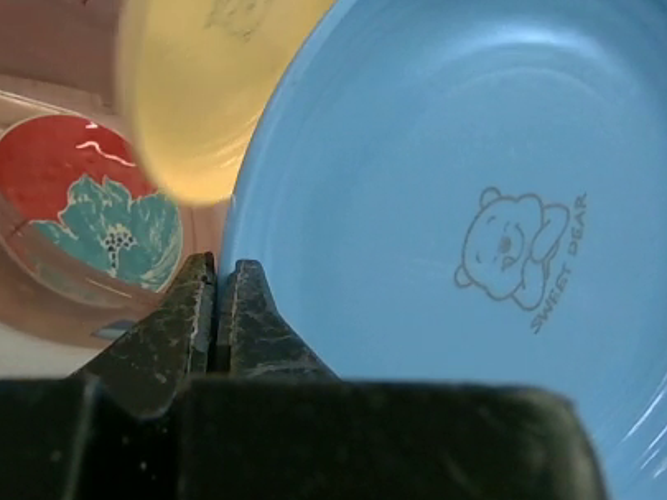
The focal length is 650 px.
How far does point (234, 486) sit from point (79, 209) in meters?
0.637

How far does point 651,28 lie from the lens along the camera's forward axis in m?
0.193

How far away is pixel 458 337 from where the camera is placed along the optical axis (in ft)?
0.647

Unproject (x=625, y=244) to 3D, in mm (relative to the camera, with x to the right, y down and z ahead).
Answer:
(92, -2, 219)

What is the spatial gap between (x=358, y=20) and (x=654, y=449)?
173 millimetres

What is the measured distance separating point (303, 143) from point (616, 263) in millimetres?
120

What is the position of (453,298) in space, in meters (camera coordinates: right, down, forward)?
(0.034, 0.014, 0.194)

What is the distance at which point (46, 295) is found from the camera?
0.520m

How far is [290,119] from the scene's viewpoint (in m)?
0.146

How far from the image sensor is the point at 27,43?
60.8cm

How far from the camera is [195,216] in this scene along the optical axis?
2.475 ft

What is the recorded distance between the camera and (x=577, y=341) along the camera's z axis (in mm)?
219

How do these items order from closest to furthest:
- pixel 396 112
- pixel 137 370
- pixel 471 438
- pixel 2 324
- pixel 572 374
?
pixel 471 438, pixel 137 370, pixel 396 112, pixel 572 374, pixel 2 324

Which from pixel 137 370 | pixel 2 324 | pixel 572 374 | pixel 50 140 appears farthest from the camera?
pixel 50 140

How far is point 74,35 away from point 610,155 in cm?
57.0

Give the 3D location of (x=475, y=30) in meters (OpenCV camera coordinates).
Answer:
(0.037, -0.058, 0.173)

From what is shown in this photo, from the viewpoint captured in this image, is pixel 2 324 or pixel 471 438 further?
pixel 2 324

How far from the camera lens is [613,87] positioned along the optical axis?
0.657 feet

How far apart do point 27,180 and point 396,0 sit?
52.5 cm

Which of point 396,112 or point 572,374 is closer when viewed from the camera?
point 396,112

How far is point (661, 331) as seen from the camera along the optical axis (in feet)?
0.755

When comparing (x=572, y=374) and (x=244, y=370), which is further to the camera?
(x=572, y=374)
